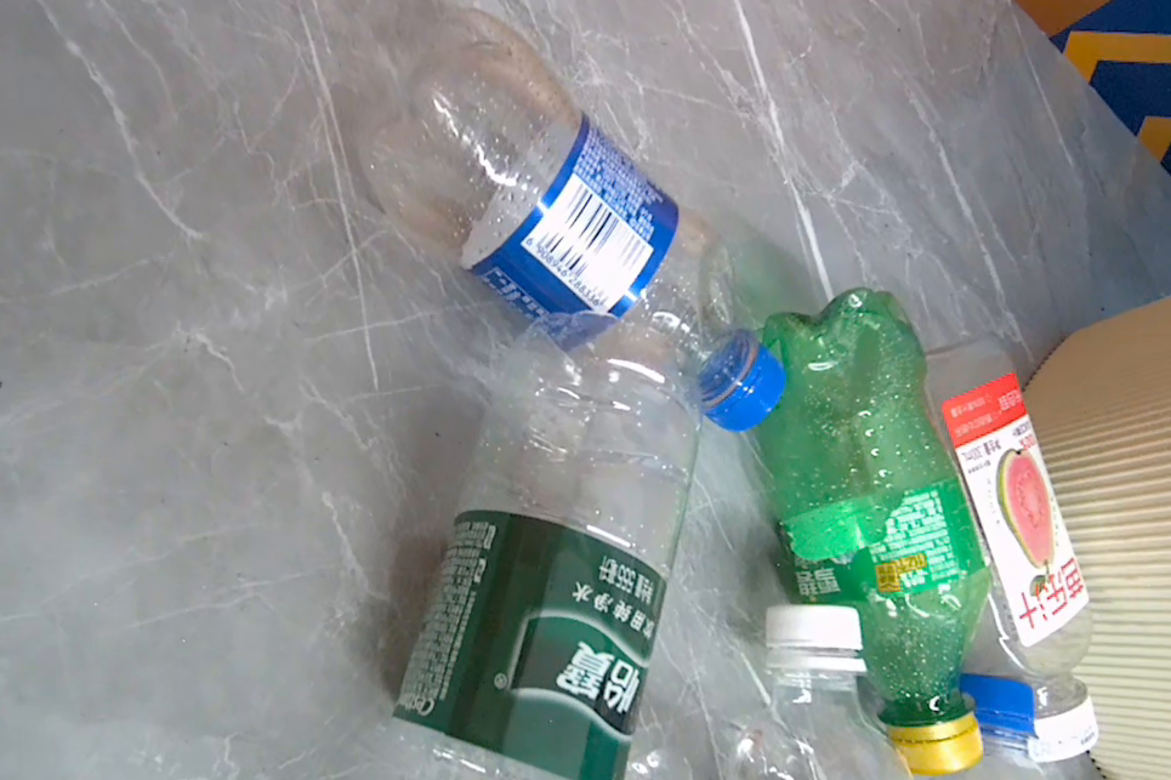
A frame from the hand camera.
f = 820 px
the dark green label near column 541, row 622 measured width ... 58 mm
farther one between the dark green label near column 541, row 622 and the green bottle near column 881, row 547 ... The green bottle
